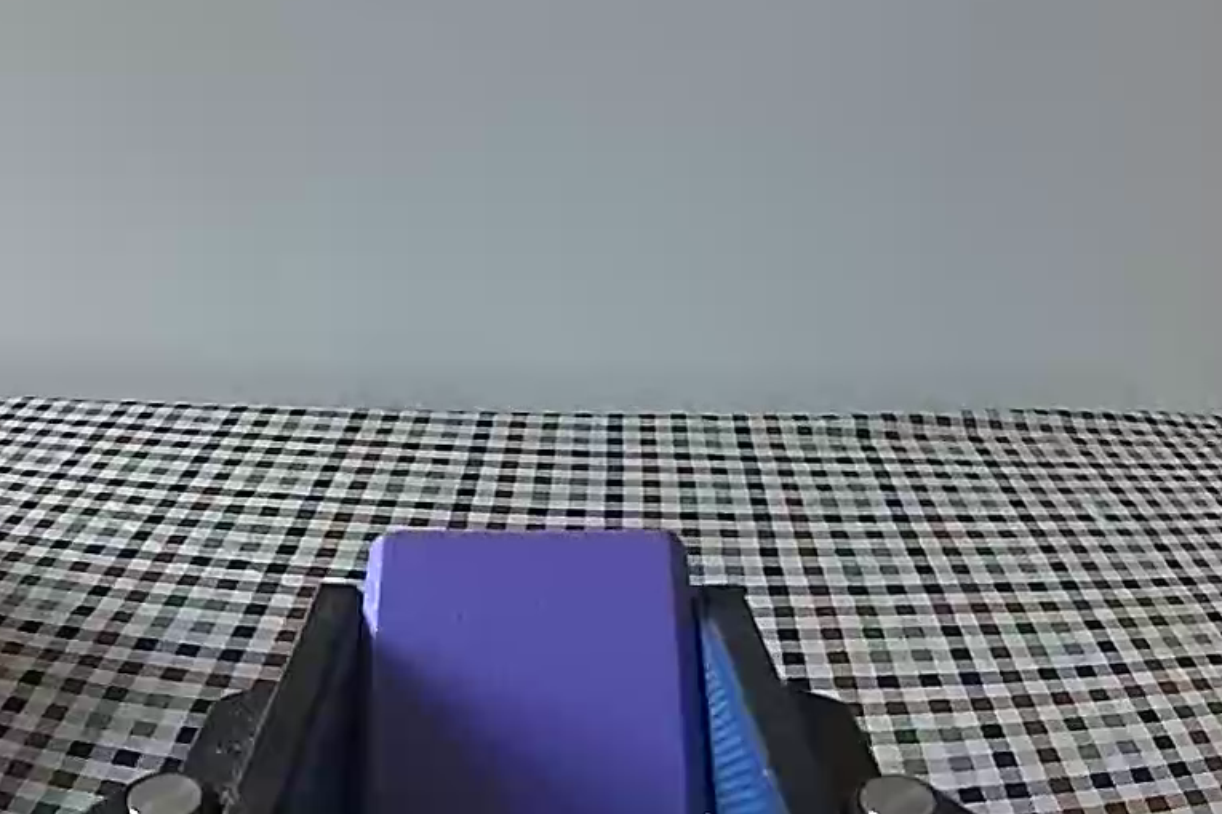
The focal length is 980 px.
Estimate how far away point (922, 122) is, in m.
0.365
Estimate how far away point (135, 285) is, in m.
0.396
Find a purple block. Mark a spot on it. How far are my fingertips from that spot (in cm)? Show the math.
Where the fingertips would meet: at (530, 627), depth ≈ 12.9 cm
Purple block: at (531, 667), depth ≈ 10.1 cm
Ahead = object depth - fingertip depth = 10.1 - 12.9 = -2.8 cm
Right of the fingertips ≈ 0.0 cm
Down from the fingertips ≈ -0.3 cm
Straight-line distance = √(ahead² + right² + down²) = √((-2.8)² + 0.0² + (-0.3)²) = 2.8 cm
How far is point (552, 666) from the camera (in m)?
0.101
